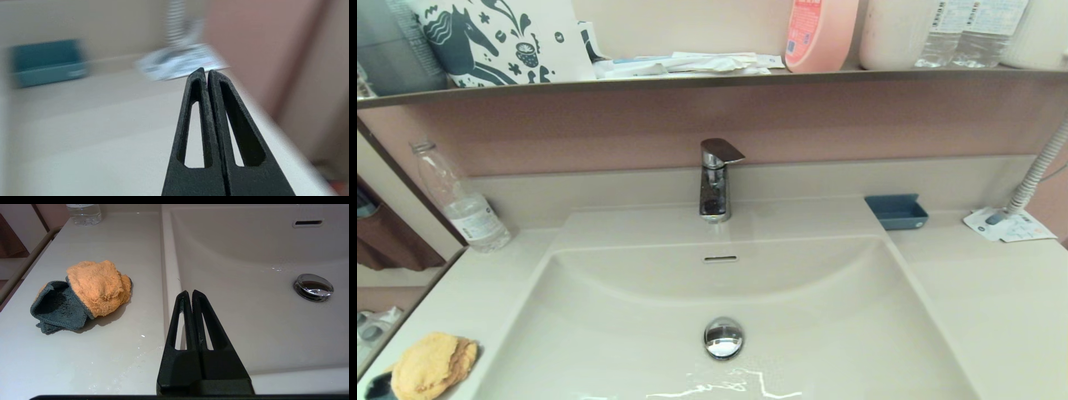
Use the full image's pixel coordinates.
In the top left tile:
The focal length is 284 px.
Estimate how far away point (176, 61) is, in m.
0.571
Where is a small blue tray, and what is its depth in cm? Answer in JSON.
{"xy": [46, 61], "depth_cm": 51.1}
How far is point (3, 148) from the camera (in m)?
0.335
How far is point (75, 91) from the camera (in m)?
0.495
